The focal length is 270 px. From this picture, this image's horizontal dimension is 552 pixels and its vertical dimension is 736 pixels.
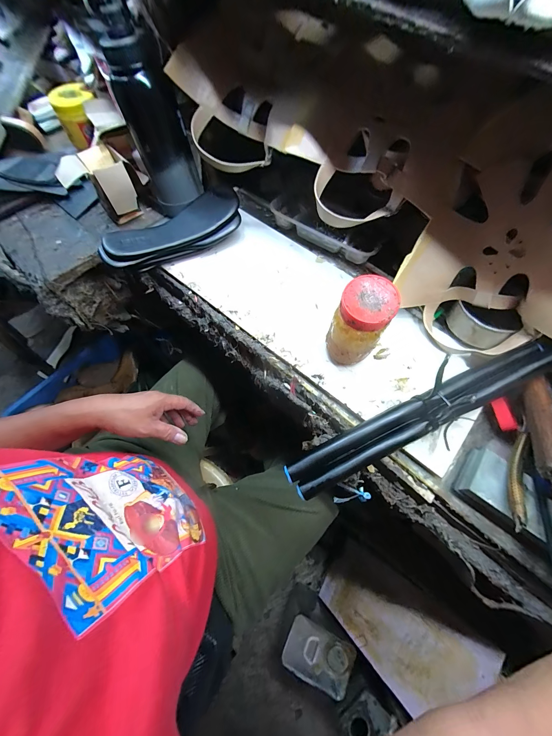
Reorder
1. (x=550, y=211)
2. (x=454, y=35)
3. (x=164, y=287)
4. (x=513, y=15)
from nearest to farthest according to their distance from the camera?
(x=513, y=15)
(x=454, y=35)
(x=550, y=211)
(x=164, y=287)

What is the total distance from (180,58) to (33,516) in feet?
1.98

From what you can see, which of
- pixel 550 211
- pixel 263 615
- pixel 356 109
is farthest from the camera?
pixel 263 615

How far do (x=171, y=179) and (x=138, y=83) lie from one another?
12.3 cm

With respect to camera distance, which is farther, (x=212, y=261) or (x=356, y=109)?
(x=212, y=261)

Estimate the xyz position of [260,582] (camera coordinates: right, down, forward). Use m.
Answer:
(-0.025, 0.346, 0.440)

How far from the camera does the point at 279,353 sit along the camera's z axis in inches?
16.81

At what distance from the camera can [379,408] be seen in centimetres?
38.9

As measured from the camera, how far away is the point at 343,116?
15.06 inches

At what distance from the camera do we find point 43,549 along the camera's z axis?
0.704ft

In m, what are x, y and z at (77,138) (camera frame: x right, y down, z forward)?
(-0.444, -0.513, 0.610)

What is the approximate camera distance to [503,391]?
1.125ft

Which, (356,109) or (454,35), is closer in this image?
(454,35)

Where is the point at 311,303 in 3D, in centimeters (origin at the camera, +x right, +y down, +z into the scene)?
(6.0, -10.9, 46.1)

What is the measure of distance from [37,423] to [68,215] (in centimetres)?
46.2

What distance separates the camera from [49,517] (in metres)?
0.24

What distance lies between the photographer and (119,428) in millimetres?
383

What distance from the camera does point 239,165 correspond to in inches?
17.21

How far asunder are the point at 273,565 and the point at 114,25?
815mm

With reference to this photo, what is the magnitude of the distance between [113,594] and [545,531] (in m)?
0.44

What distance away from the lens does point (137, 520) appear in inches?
12.80

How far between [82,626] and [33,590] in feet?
0.14

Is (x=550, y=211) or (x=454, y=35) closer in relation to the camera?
(x=454, y=35)
